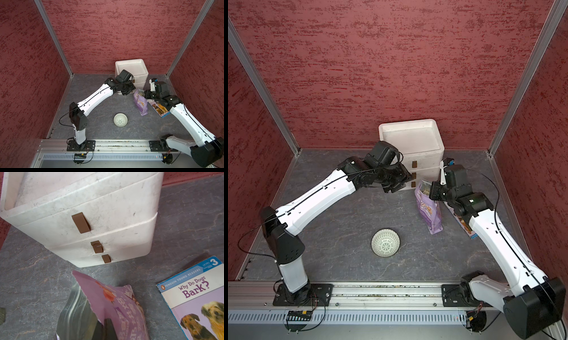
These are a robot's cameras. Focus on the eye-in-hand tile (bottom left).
<question>Given the wrist camera frame, should the end effector be moved up or down to point directly at the white foam drawer box at (84, 213)?</question>
<answer>Up.</answer>
<question>To grab the white foam drawer box at (84, 213), do I steer left or right?</question>
<answer>Left.</answer>
<question>What's the remaining forward stroke to the white foam drawer box at (84, 213) in mm?</question>
<answer>About 129 mm.</answer>
